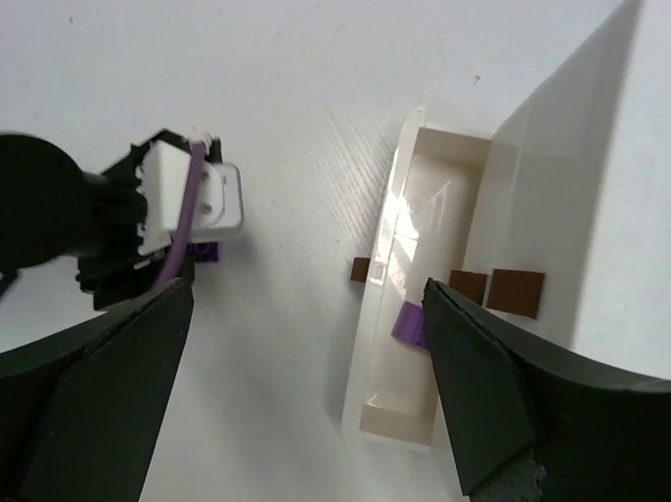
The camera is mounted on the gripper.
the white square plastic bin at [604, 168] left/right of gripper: right
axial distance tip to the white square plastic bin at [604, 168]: 0.036 m
